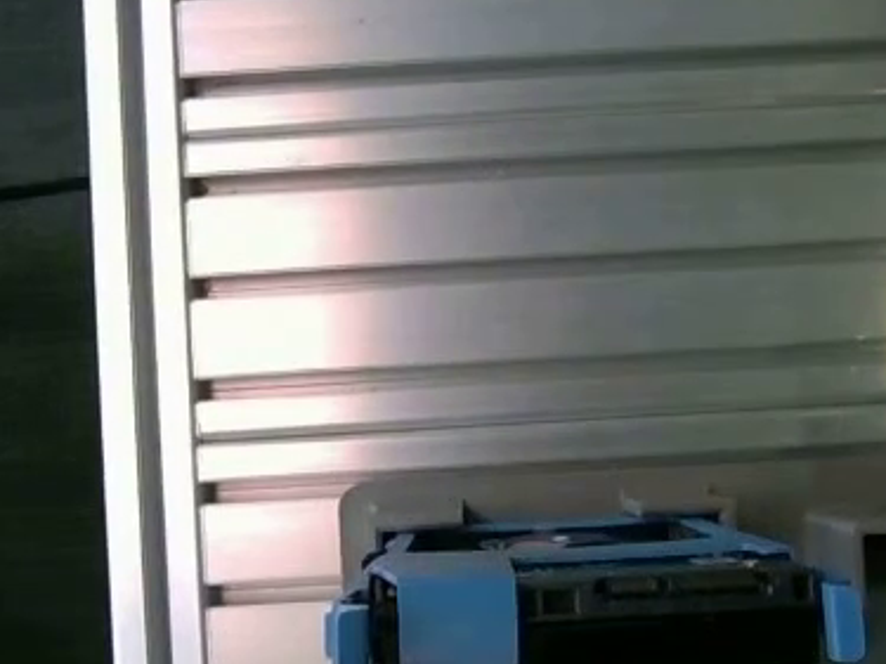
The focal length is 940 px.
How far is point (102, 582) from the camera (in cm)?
117.4
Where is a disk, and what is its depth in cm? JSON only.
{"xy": [589, 615], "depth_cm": 20.8}
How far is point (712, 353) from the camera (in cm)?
36.4
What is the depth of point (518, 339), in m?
0.36
